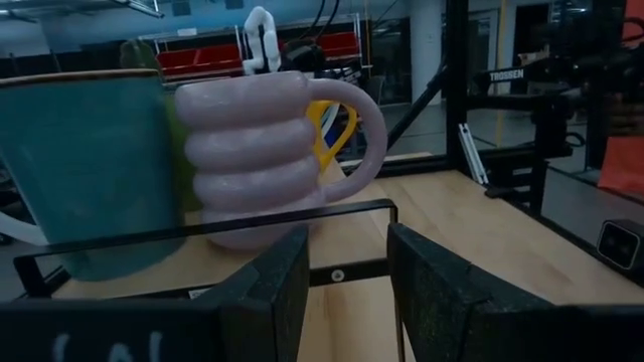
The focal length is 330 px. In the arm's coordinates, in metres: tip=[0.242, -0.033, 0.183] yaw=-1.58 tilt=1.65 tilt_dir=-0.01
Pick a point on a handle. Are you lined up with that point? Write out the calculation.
Handle: pixel (332, 89)
Going straight down, the gripper lands: below the picture
Offset right in the picture ≈ 0.000 m
Offset up in the picture ≈ 0.130 m
Picture right, in the arm's axes = (cos(yaw), sin(yaw)) = (cos(-1.58), sin(-1.58)) = (-0.009, -1.000)
Picture up, in the arm's axes = (-sin(yaw), cos(yaw)) = (1.000, -0.009)
Move = offset right × picture right + offset up × picture up = 0.000 × (-0.009, -1.000) + 0.130 × (1.000, -0.009) = (0.130, -0.001) m
Target = tip + move = (0.242, -0.033) + (0.130, -0.001) = (0.372, -0.034) m
Length of the move = √(0.130² + (-0.001)²) = 0.130 m
Lined up (within 0.02 m)? 0.130 ≥ 0.02, so no
